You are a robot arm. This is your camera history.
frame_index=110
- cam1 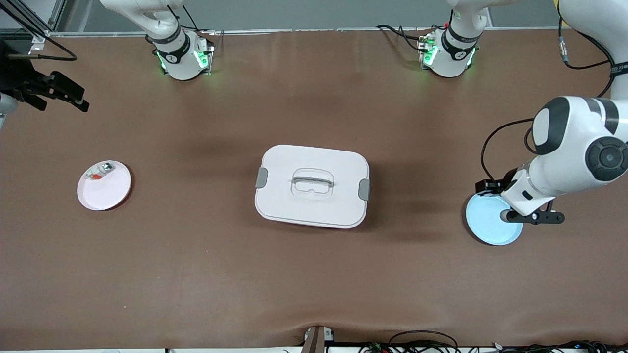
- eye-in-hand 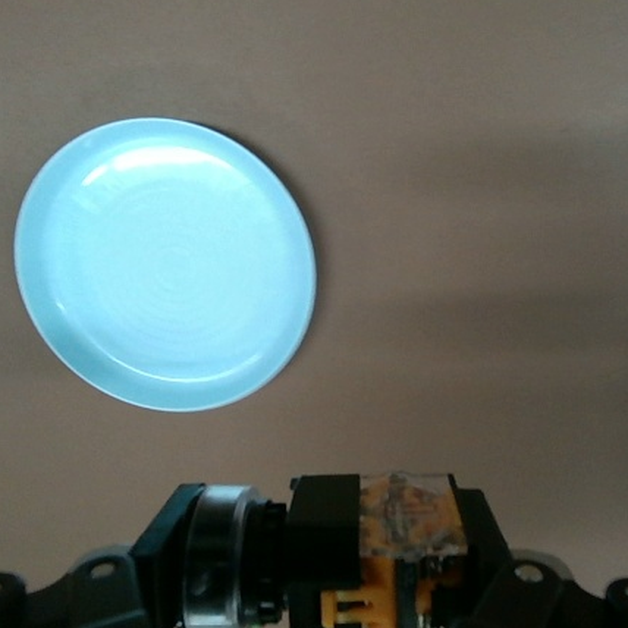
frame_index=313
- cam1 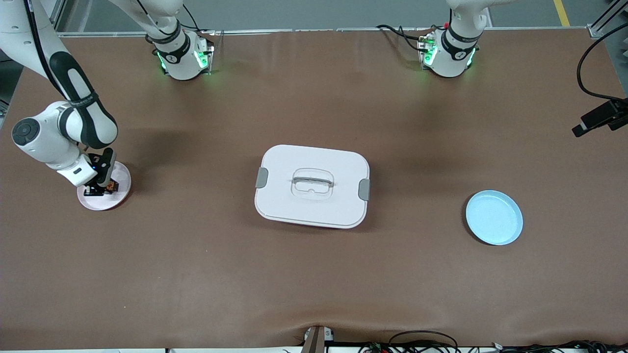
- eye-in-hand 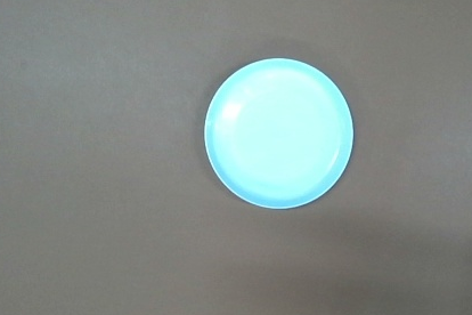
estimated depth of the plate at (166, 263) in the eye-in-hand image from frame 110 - 0.360 m.
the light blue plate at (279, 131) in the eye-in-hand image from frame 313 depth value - 0.561 m.
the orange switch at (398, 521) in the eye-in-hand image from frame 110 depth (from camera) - 0.129 m.
